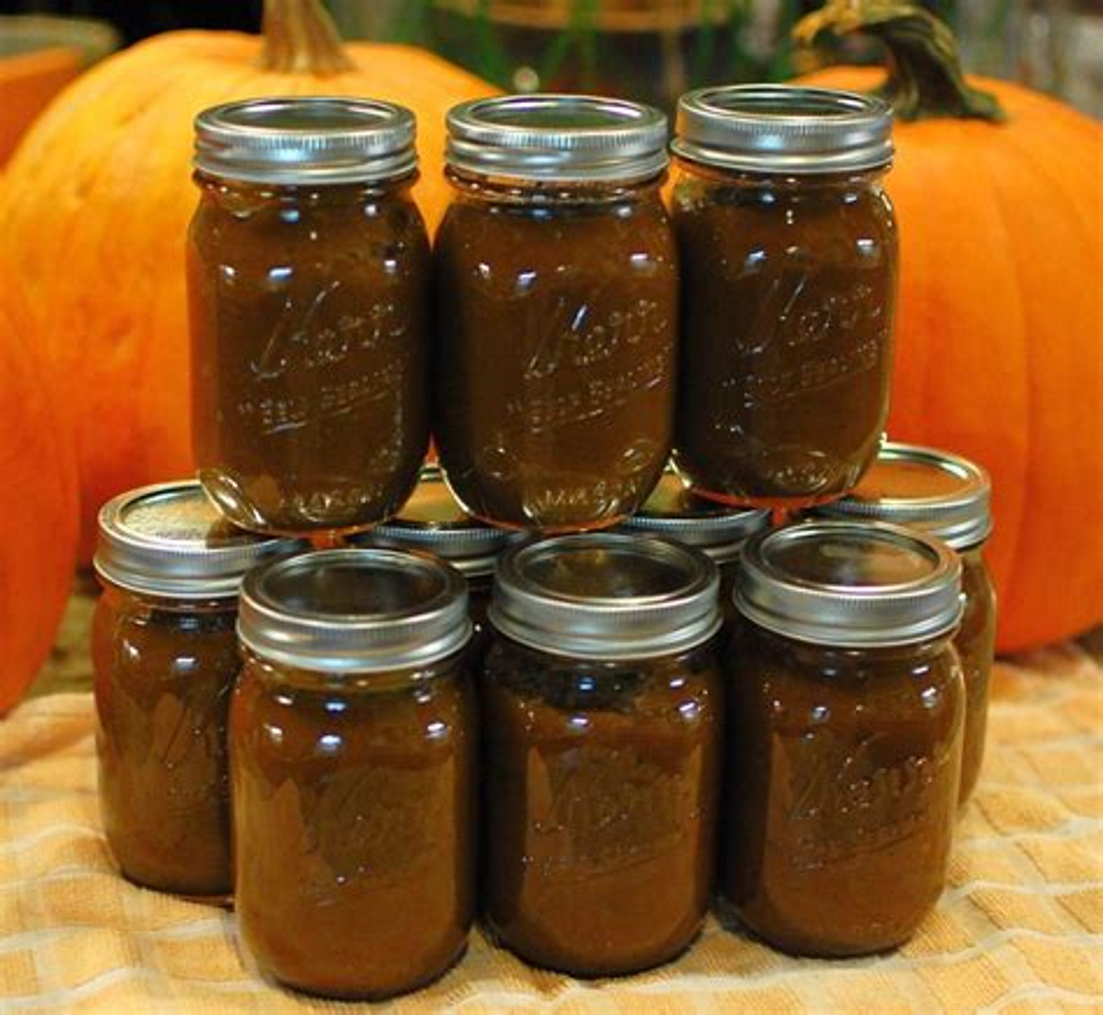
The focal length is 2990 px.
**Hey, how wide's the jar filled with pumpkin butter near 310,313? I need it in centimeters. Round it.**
7

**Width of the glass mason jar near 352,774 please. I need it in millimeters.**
75

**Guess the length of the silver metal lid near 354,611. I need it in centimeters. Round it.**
7

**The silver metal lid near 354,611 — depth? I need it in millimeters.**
945

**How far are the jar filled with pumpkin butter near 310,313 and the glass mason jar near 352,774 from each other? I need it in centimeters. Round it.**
14

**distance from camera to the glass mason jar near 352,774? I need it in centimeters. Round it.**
92

